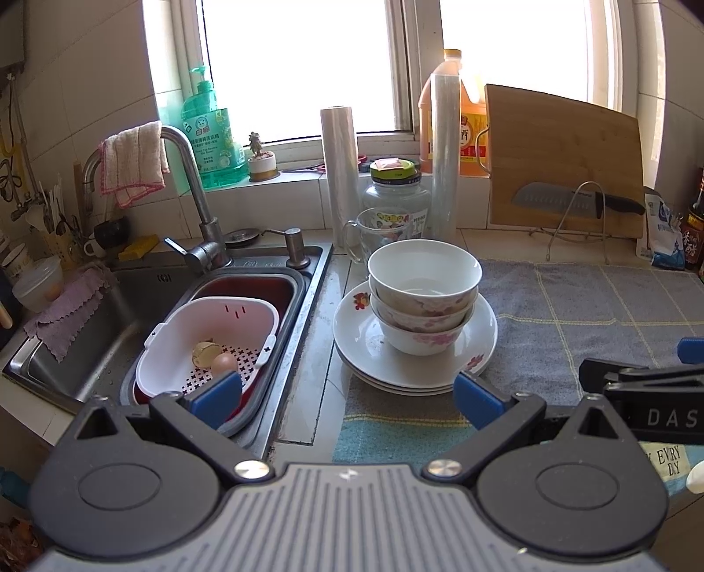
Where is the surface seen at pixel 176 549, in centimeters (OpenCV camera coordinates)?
(-2.5, 3.7, 3.2)

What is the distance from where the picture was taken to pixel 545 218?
474 millimetres

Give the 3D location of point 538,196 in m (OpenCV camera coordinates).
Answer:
(0.318, -0.164, 0.463)

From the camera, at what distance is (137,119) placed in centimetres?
52.2

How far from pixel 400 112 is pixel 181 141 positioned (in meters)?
0.446

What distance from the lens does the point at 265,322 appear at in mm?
462

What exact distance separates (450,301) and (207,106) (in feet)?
2.021

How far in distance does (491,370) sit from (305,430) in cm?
20.4

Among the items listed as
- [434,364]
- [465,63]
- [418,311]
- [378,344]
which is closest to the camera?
[418,311]

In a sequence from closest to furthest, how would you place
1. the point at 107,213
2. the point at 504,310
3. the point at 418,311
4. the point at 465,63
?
the point at 418,311
the point at 504,310
the point at 465,63
the point at 107,213

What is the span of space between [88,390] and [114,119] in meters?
0.617

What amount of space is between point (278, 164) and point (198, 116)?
217 millimetres

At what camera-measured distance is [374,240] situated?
0.422 meters

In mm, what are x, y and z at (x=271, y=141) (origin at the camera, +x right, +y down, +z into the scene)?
(-178, -359, 691)

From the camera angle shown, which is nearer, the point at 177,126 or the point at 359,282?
the point at 359,282

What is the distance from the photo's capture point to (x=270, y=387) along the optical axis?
1.123ft

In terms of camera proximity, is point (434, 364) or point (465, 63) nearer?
point (434, 364)

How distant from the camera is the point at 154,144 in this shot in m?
0.398

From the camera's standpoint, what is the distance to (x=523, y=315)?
391 mm

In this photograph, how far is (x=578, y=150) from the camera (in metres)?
0.431

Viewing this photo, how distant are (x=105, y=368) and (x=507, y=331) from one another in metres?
0.816

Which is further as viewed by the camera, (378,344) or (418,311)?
(378,344)

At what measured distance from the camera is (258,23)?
523 mm
